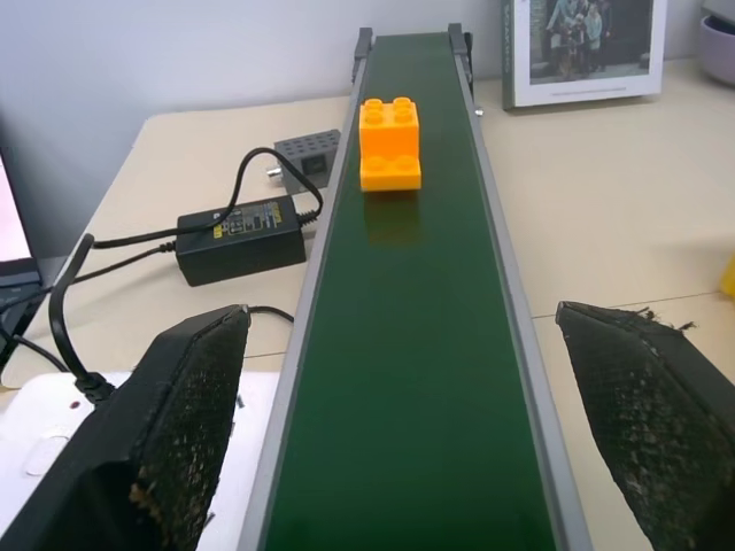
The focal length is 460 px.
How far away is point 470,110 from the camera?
1.161ft

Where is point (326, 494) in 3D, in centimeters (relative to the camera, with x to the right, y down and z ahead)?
(-1.3, 6.9, 14.4)

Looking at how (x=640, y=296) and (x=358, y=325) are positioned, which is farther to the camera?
(x=640, y=296)

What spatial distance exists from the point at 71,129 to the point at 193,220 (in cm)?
41.3

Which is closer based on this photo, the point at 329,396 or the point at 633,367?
the point at 633,367

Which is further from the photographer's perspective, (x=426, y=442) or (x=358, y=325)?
(x=358, y=325)

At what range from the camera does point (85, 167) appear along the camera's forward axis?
65.3cm

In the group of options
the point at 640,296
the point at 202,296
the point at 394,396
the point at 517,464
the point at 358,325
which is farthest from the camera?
the point at 202,296

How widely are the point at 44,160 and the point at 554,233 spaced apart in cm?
69.5

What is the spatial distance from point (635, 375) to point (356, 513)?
9.8 centimetres

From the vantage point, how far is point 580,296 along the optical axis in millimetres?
299

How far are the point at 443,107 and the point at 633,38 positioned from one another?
11.09 inches

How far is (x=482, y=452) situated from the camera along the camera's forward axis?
0.489 ft

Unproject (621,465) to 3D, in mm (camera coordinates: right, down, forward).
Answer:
(45, 33, 78)

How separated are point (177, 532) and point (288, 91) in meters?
0.596

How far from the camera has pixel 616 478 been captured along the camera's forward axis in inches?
3.15

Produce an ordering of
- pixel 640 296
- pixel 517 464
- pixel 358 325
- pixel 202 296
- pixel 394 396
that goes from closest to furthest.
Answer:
pixel 517 464 < pixel 394 396 < pixel 358 325 < pixel 640 296 < pixel 202 296

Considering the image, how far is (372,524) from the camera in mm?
136

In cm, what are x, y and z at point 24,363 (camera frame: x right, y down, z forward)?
(-23.7, 5.9, 30.8)

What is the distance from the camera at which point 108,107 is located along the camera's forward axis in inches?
23.66

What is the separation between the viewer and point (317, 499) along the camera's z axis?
0.143 m

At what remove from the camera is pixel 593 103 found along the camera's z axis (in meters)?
0.509

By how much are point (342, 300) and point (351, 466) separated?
0.079 meters
